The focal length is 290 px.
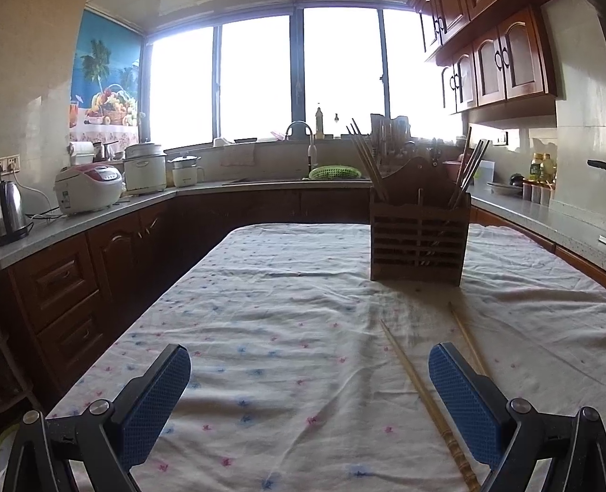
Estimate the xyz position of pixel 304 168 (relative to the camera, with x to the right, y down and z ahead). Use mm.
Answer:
(7, -525, 1908)

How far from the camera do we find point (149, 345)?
274 mm

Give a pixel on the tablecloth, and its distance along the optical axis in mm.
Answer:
(287, 326), 313 mm

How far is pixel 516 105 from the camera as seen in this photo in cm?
99.4

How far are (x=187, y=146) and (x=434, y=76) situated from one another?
2.000m

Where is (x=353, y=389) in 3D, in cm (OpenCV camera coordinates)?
(4.1, 11.7, 21.4)

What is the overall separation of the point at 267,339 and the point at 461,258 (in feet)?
0.966

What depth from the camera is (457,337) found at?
0.268 metres

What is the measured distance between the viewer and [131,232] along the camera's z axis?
1.128 meters

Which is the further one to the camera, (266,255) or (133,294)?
(133,294)

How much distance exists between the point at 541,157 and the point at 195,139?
2364 millimetres

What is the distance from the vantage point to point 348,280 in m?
0.422

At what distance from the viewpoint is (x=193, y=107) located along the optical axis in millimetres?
2064

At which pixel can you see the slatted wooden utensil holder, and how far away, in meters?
(418, 243), 0.390 meters

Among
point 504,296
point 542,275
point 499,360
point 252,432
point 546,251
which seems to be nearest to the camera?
point 252,432

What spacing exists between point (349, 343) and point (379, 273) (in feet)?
0.562

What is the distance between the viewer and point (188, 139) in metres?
2.148

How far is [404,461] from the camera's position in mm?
141

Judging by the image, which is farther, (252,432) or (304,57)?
(304,57)
